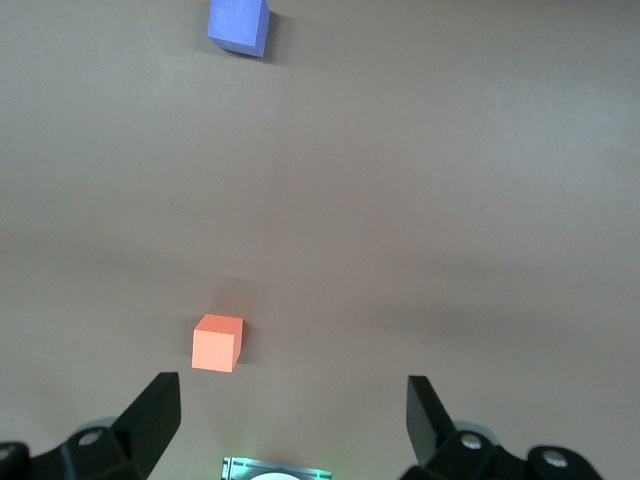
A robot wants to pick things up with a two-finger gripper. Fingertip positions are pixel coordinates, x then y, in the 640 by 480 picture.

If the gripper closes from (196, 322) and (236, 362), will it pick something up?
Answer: Yes

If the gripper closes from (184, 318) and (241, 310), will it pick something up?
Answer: No

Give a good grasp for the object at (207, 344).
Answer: [[192, 338], [245, 344]]

